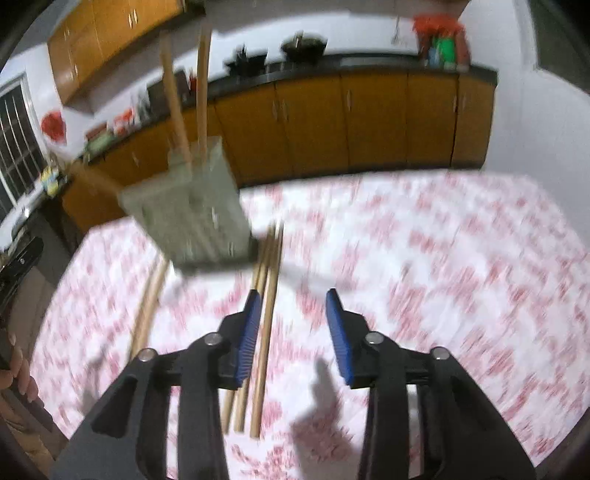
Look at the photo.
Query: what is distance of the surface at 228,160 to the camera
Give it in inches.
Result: 56.2 inches
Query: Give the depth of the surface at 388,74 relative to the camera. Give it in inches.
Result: 37.9 inches
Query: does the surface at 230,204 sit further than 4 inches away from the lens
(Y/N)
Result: Y
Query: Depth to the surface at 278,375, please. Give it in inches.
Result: 7.3 inches
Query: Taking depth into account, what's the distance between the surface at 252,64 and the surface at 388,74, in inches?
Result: 33.1 inches
